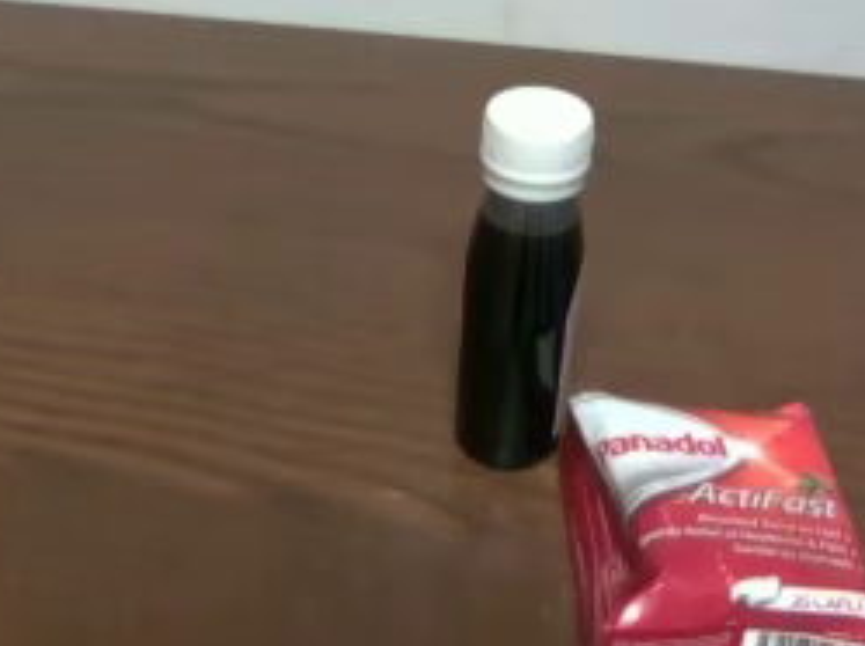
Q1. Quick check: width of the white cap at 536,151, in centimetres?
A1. The white cap at 536,151: about 2.9 cm.

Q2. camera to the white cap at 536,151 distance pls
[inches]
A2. 11.7 in, roughly.

